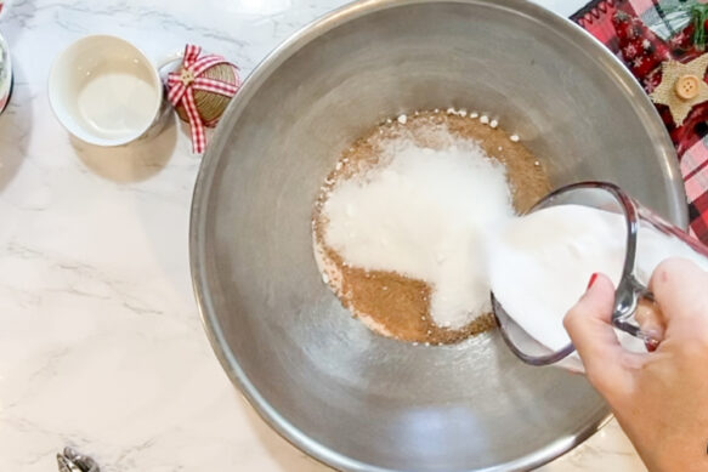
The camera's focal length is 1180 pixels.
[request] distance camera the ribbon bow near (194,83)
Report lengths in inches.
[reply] Roughly 30.3 in from the viewpoint.
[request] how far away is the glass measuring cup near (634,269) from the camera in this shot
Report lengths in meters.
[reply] 0.615 m or so.
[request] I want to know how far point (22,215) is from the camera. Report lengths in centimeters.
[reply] About 82.3 cm from the camera.
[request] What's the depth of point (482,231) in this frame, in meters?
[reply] That's 0.805 m.
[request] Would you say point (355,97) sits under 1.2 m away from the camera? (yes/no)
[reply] yes
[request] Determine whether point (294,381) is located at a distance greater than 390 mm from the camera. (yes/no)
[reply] yes
